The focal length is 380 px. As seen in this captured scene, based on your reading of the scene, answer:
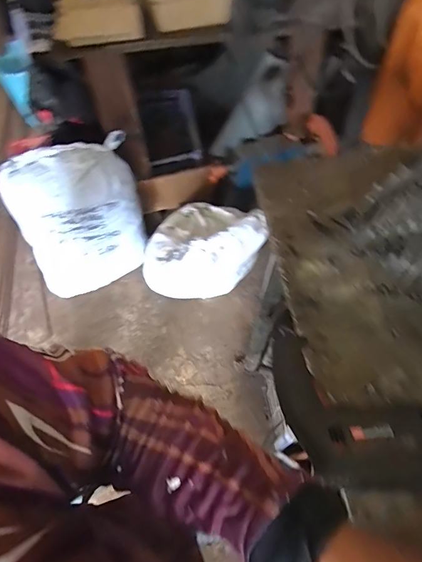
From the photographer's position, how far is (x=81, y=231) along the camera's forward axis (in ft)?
4.41

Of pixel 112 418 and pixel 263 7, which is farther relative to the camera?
pixel 263 7

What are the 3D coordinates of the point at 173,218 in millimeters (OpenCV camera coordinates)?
(-135, -220, 1359)

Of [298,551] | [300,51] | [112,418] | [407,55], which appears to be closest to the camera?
[298,551]

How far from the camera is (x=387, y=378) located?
1.555 feet

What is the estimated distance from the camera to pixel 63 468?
0.20 meters

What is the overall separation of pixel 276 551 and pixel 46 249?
1.38 meters

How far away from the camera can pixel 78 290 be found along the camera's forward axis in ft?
5.09

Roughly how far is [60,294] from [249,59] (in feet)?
4.28

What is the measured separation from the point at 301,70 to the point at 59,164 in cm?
87.9

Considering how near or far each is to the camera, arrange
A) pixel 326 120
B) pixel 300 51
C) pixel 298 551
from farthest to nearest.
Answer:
pixel 326 120 → pixel 300 51 → pixel 298 551

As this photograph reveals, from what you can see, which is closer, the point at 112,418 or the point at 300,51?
the point at 112,418

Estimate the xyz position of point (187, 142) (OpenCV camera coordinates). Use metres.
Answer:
(-0.121, -0.686, 1.924)

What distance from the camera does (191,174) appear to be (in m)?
1.53

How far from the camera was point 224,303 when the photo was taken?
1500 mm

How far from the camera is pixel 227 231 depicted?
1210 millimetres

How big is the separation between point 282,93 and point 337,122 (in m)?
0.24

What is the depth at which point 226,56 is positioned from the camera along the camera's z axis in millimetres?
1772

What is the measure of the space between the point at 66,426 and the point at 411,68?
49.33 inches

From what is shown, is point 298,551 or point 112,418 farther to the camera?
point 112,418

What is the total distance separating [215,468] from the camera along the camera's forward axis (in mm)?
245

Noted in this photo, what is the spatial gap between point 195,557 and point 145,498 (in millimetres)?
250

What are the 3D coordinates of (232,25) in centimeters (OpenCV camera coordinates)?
(6.3, -77.4, 119.4)
